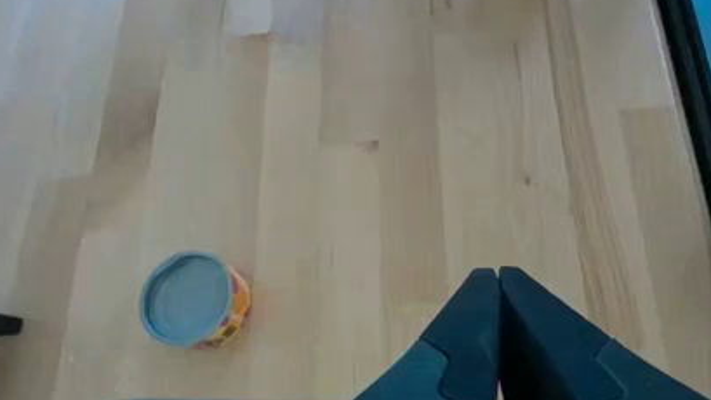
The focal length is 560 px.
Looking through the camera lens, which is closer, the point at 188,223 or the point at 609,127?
the point at 609,127

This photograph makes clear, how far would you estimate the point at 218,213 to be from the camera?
45.2 centimetres

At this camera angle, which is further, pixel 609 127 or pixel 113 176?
pixel 113 176

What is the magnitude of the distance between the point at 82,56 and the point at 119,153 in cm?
11.3

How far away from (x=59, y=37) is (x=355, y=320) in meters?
0.384

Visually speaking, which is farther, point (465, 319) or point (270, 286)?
point (270, 286)

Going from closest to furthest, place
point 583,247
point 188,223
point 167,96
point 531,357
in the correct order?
point 531,357
point 583,247
point 188,223
point 167,96

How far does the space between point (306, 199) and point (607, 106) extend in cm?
24.3

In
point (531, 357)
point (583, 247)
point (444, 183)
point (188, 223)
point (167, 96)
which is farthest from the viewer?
point (167, 96)

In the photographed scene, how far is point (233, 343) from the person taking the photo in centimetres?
41.3

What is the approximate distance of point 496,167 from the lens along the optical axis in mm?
416

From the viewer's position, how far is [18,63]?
549mm

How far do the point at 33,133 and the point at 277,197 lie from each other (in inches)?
8.98

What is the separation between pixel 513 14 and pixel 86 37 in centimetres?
38.3

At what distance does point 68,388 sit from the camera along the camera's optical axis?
428mm

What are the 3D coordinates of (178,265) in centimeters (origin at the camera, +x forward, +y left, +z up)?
(41.0, 12.0, -4.5)

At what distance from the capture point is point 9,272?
473 mm

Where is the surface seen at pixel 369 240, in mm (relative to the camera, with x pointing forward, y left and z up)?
(418, -12, -30)

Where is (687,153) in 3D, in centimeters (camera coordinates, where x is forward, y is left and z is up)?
(38.8, -24.7, 3.4)

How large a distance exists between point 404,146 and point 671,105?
21.1 cm

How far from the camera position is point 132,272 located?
450 mm

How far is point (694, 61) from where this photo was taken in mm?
411

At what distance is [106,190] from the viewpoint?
18.95 inches
